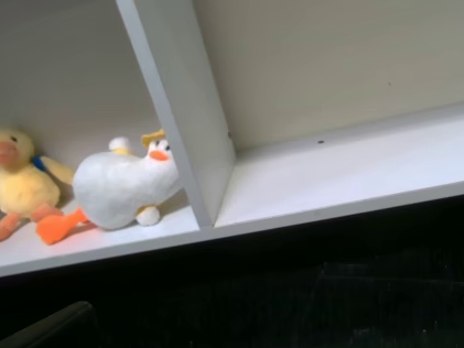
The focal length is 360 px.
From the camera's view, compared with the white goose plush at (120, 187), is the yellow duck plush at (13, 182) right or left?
left
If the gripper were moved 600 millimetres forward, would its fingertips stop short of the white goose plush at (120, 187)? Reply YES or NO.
NO
